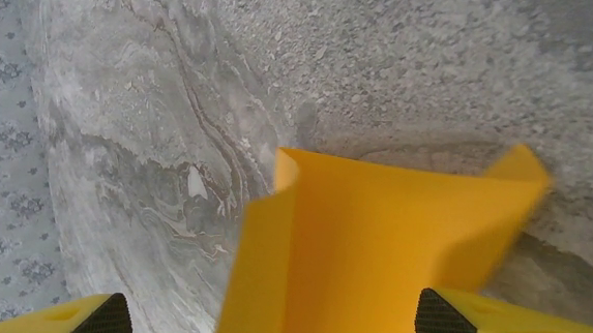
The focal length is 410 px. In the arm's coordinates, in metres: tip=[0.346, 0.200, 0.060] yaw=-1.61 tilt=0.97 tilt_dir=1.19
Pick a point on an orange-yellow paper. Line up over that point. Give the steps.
Orange-yellow paper: at (339, 254)
Spot straight below the gripper: (370, 270)
Error right in the picture ~ -0.010 m
Error up in the picture ~ 0.002 m
Picture right, in the arm's axes = (cos(yaw), sin(yaw)) = (cos(-1.61), sin(-1.61)) = (-0.039, -0.999)
Picture up, in the arm's axes = (-sin(yaw), cos(yaw)) = (0.999, -0.039)
Move = error right * picture right + error up * picture up = -0.010 * (-0.039, -0.999) + 0.002 * (0.999, -0.039) = (0.002, 0.010) m
New position = tip + move = (0.346, 0.200) + (0.002, 0.010) = (0.348, 0.210) m
Distance to move = sqrt(0.002**2 + 0.010**2) = 0.010 m
Lined up already (within 0.02 m)? 0.010 < 0.02, so yes
